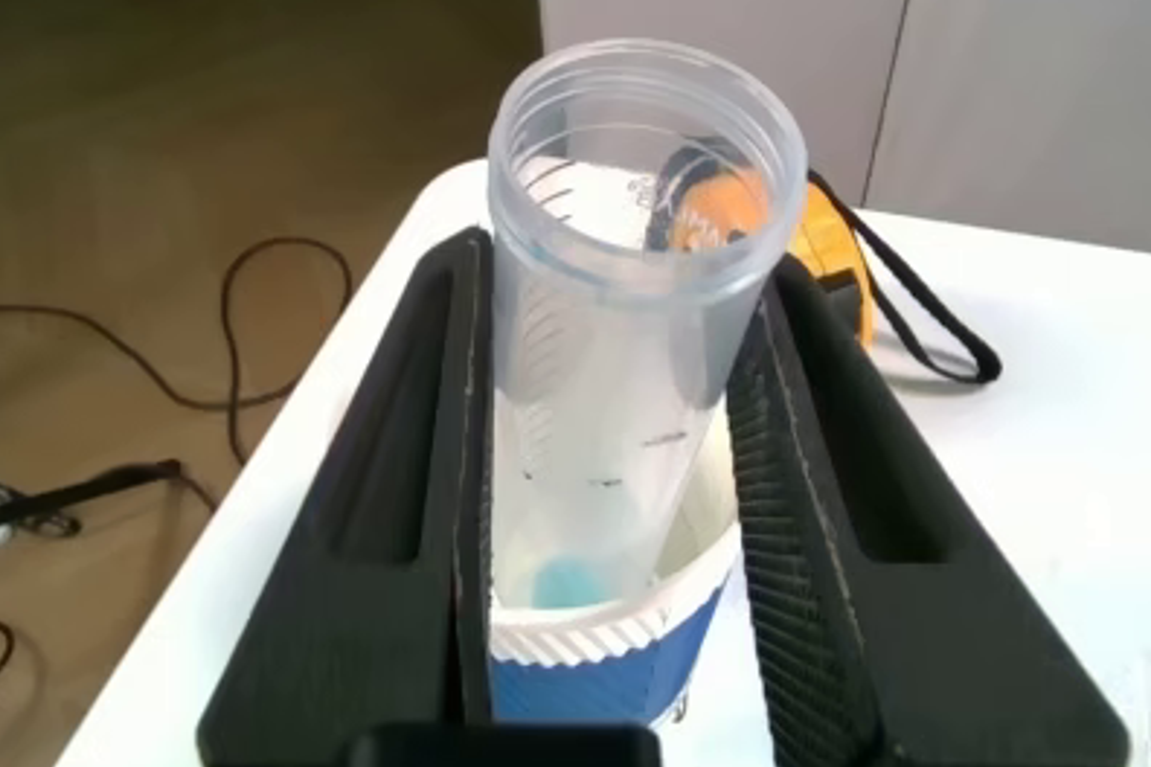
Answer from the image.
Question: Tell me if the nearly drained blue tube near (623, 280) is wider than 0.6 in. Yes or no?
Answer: yes

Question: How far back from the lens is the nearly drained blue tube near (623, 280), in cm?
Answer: ~9.5 cm

